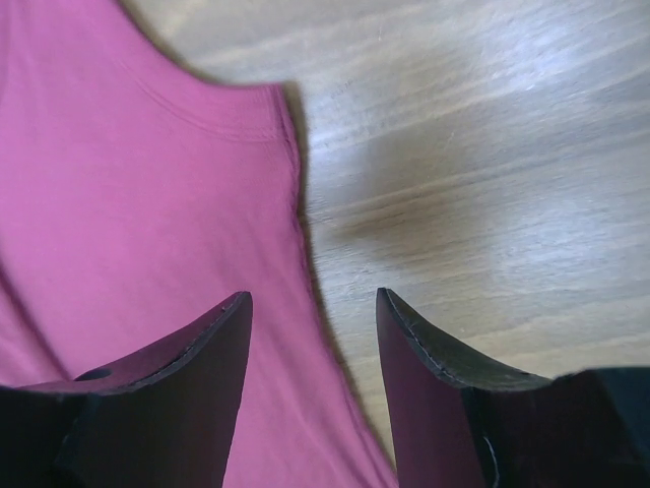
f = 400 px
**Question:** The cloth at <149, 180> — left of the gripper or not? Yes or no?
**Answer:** yes

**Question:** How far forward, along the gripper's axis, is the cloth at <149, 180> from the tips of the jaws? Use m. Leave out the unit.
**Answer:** 0.07

